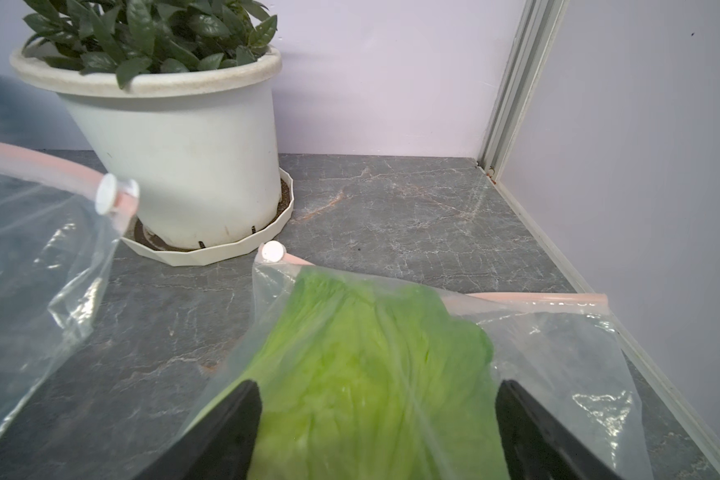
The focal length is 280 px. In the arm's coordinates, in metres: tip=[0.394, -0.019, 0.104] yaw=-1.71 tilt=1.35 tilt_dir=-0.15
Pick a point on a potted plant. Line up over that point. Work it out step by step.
Potted plant: at (160, 73)
Where the gripper would land: (368, 478)
Error right in the image ≈ -0.139 m
Error up in the image ≈ 0.152 m
Image right, in the arm's axes = (cos(yaw), sin(yaw)) = (cos(-1.71), sin(-1.71)) = (-0.139, -0.990)
Image up, in the arm's axes = (-sin(yaw), cos(yaw)) = (0.990, -0.139)
Move = error right × image right + error up × image up = -0.139 × (-0.139, -0.990) + 0.152 × (0.990, -0.139) = (0.170, 0.116) m
Goal = tip + move = (0.394, -0.019) + (0.170, 0.116) = (0.564, 0.097) m
Distance to move = √(0.170² + 0.116²) = 0.206 m
Lined up already (within 0.02 m)? 0.206 ≥ 0.02, so no
